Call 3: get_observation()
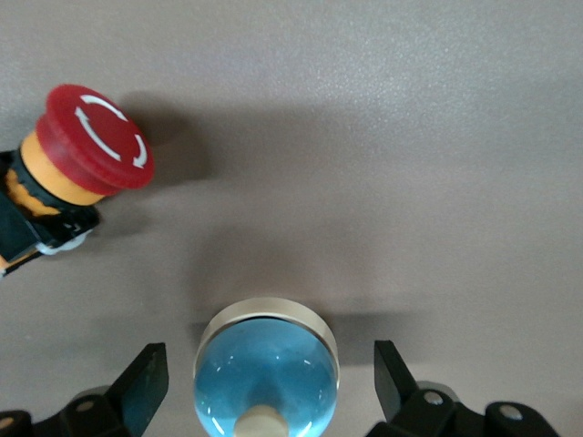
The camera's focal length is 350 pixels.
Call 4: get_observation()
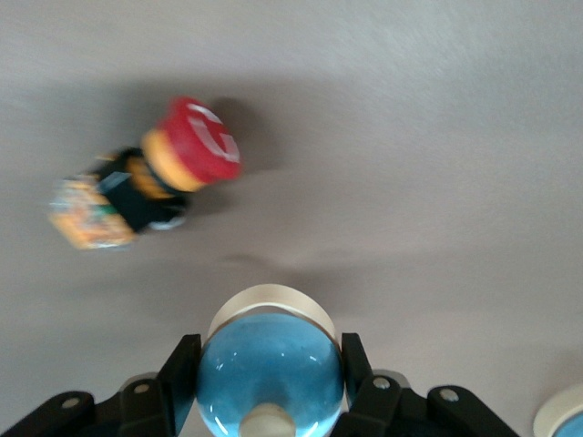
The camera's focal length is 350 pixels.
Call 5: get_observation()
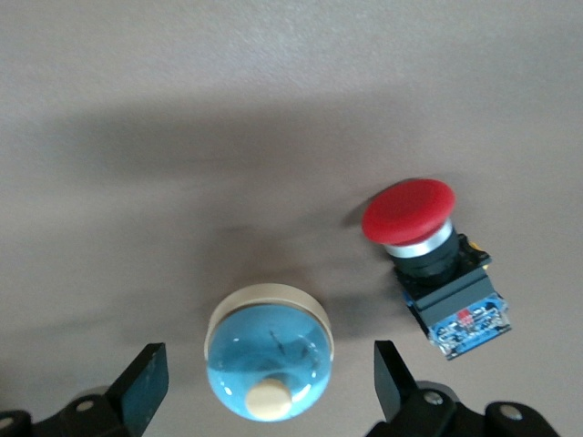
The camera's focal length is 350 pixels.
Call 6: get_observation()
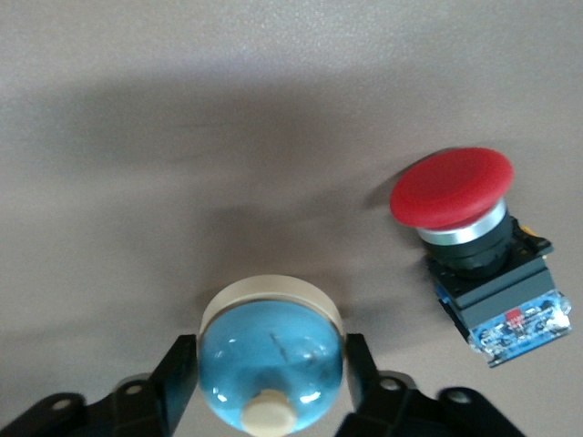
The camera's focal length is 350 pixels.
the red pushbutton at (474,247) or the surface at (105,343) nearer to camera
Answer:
the red pushbutton at (474,247)
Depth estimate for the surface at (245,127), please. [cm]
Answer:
approximately 12.3 centimeters
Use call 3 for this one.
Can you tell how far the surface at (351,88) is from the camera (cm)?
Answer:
approximately 13.0 centimeters
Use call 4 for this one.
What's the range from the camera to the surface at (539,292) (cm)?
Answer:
approximately 19.7 centimeters
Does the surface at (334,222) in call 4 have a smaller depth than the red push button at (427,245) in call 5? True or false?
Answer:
false
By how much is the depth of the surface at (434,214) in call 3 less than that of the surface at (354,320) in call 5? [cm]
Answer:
4.0 centimeters
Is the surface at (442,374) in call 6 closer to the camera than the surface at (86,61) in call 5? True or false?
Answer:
false
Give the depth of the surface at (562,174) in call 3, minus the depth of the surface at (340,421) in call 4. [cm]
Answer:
5.1 centimeters
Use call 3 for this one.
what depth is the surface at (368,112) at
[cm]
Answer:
approximately 13.2 centimeters
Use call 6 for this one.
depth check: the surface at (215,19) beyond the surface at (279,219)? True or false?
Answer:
false
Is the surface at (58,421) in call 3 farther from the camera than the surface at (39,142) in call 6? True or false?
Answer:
false
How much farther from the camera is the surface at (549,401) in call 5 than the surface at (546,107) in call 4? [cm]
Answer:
4.9 centimeters
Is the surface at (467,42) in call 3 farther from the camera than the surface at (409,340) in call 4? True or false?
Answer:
false
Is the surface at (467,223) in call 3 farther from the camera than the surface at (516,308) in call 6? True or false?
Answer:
true
